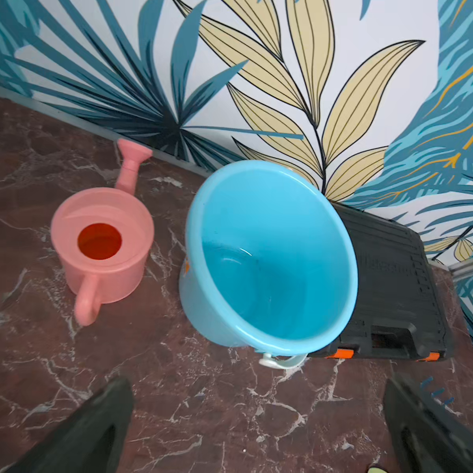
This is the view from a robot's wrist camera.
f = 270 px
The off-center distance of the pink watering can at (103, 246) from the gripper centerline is 16.9 cm to the left.
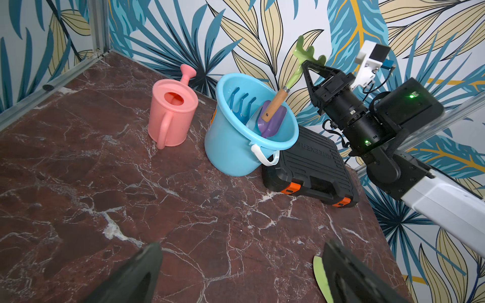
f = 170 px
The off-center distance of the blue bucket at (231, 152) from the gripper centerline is 2.4 cm to the left.
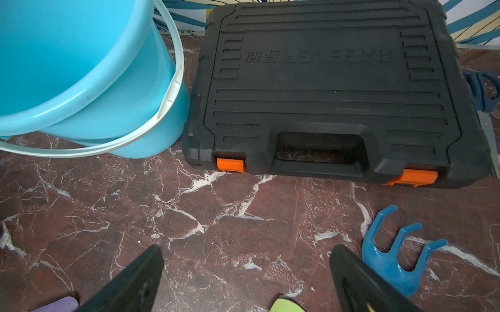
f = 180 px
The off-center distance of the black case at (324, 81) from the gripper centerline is 10.5 cm to the right.
